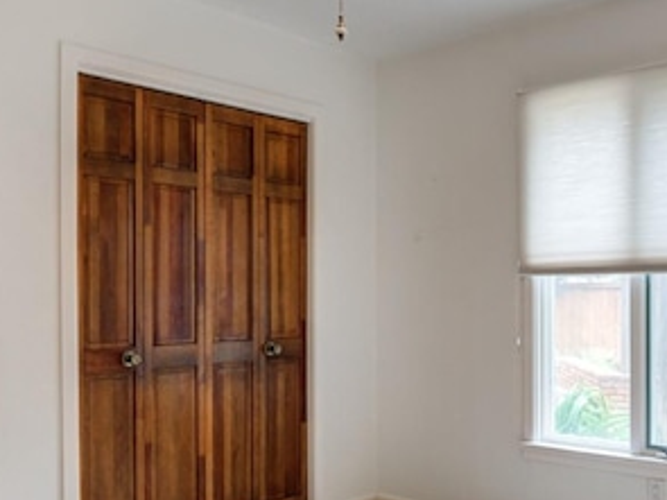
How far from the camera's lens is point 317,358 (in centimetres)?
429

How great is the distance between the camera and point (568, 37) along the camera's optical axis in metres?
3.75

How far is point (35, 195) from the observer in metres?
3.25

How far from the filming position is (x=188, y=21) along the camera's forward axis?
12.5ft

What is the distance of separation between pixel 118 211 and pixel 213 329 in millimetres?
729

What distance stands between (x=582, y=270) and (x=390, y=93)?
1681 millimetres

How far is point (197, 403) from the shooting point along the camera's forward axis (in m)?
3.75

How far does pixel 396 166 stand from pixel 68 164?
6.23ft

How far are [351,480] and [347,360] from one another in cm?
70

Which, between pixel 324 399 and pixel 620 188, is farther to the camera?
pixel 324 399

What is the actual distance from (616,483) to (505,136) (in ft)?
5.99

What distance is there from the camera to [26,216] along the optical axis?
10.6 ft

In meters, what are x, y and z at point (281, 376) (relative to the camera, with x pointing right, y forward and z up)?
(-0.27, 4.16, -0.69)

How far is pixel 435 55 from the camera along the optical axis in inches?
172

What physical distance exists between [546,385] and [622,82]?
152cm

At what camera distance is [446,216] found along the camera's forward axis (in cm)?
425

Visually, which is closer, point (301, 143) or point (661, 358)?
point (661, 358)

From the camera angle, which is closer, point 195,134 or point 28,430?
point 28,430

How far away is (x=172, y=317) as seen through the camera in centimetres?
367

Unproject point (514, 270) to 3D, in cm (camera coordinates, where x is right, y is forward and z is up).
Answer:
(94, 391, -11)

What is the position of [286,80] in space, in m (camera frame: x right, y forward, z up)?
(-0.23, 4.21, 0.88)
